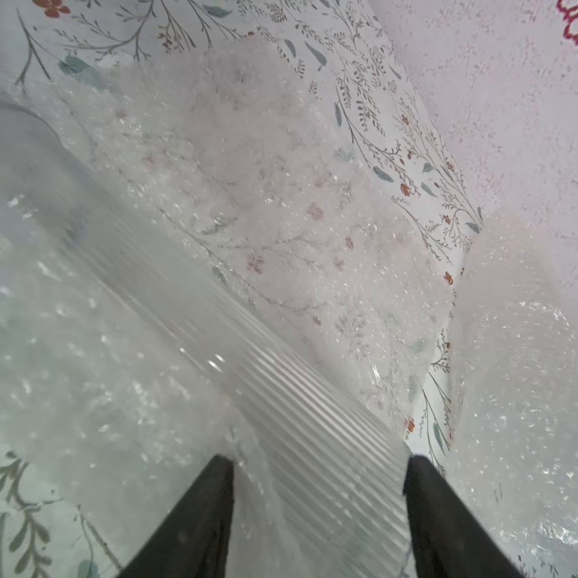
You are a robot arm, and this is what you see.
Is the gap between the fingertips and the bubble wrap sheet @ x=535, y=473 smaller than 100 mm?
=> nope
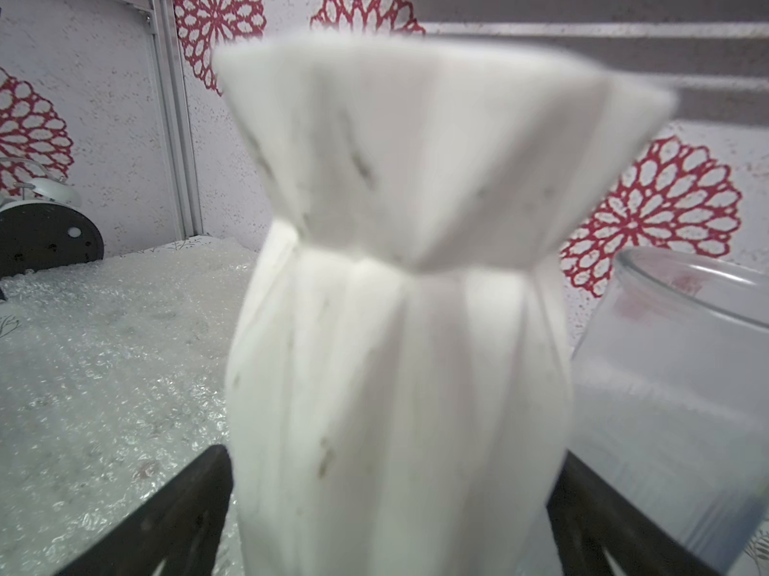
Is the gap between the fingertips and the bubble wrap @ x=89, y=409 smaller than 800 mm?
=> yep
